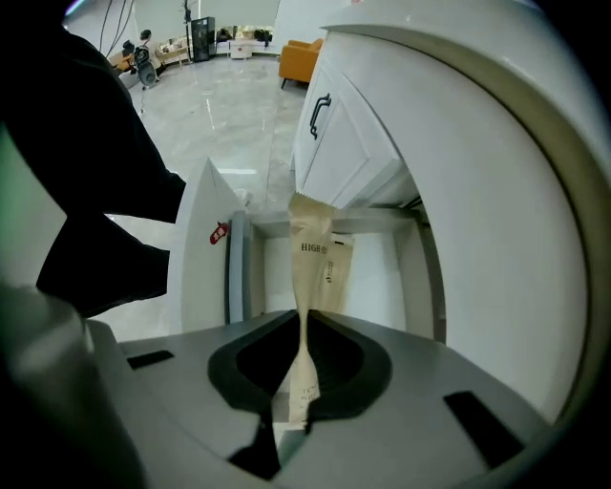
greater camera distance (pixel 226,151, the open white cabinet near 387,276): pixel 226,151
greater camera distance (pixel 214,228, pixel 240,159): pixel 240,159
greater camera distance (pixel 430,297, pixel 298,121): pixel 298,121
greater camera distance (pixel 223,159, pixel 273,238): pixel 223,159
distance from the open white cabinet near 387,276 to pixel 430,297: 68 mm
